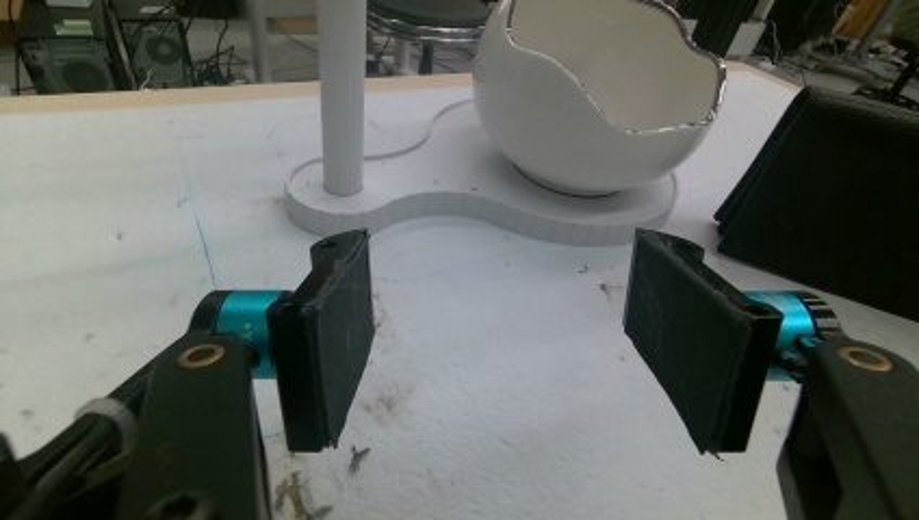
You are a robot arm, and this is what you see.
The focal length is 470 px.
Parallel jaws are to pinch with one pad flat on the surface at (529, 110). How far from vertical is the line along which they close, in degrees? 82
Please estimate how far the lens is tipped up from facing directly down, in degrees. 49
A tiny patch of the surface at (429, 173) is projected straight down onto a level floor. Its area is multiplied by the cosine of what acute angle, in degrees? 1
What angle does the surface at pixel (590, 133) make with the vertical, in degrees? 11
